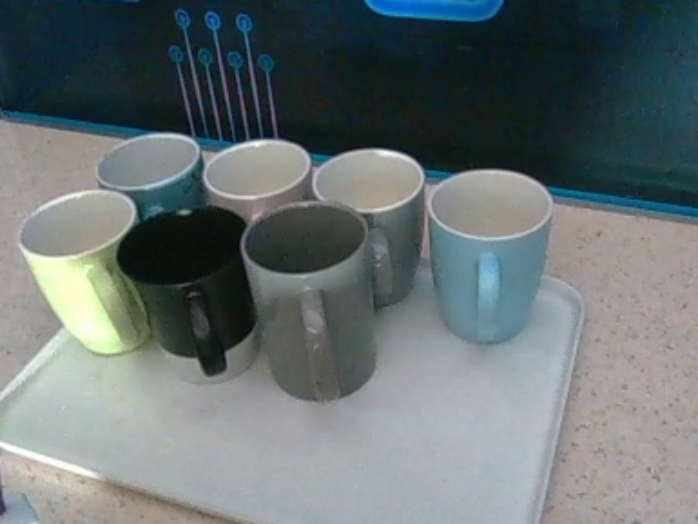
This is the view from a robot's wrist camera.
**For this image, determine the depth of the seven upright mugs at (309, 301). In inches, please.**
Roughly 16.4 in from the viewpoint.

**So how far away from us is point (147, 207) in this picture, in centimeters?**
53.2 cm.

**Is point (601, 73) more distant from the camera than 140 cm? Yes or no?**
No.

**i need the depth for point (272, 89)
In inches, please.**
30.2 in.

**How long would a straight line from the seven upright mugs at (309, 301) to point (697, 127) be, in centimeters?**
Estimated: 40.2 cm.

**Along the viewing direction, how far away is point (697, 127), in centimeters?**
Estimated at 61.2 cm.

